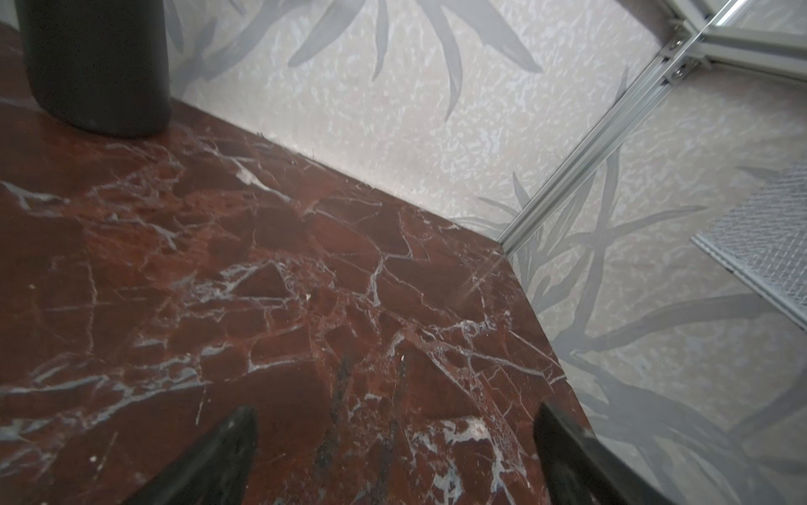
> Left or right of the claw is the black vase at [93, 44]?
left
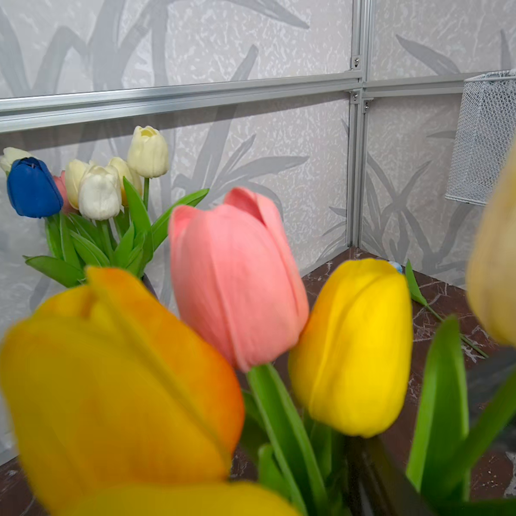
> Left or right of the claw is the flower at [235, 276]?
left
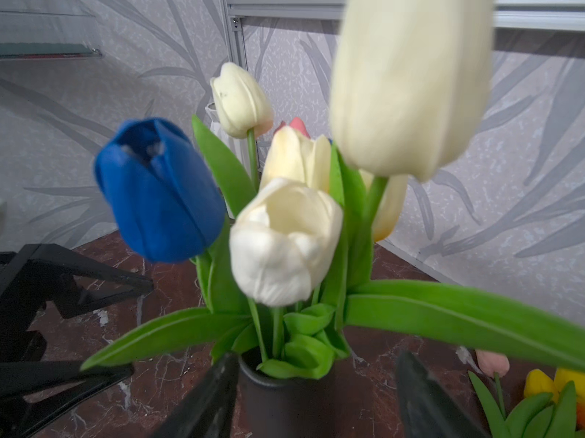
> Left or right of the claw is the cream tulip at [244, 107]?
left
